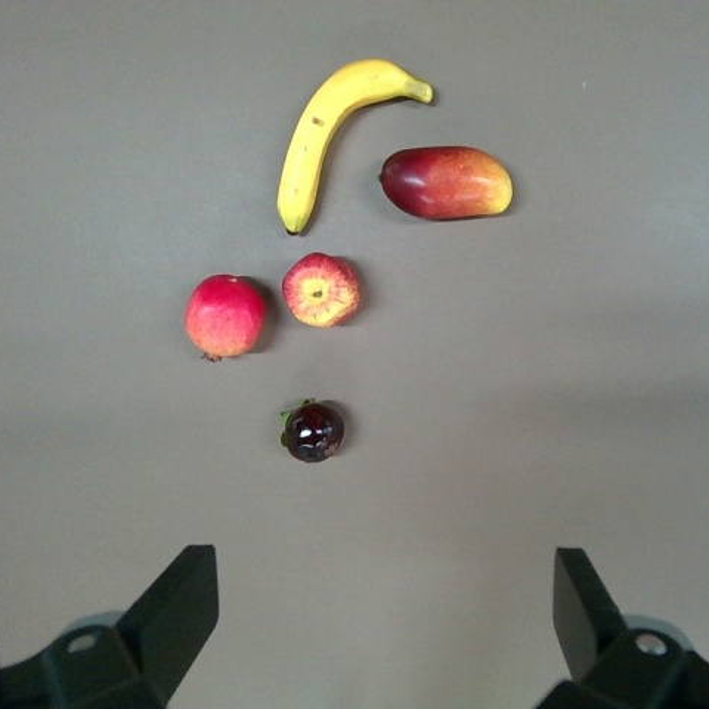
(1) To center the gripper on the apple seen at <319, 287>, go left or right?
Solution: Left.
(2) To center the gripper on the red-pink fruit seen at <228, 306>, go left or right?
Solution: Left.
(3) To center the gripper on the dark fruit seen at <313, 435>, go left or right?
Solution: Left.
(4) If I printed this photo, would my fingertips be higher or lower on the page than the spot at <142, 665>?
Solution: Higher.
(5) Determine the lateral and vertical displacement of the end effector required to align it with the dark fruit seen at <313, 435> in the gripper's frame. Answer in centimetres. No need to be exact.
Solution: Left by 10 cm, down by 5 cm.
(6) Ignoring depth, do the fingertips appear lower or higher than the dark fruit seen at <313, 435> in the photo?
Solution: Lower.
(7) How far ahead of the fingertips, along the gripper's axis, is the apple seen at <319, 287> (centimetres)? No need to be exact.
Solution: Roughly 37 cm.
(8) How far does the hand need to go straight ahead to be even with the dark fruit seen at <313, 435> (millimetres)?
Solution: Roughly 399 mm.
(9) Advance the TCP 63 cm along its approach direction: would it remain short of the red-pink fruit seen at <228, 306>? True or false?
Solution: False.
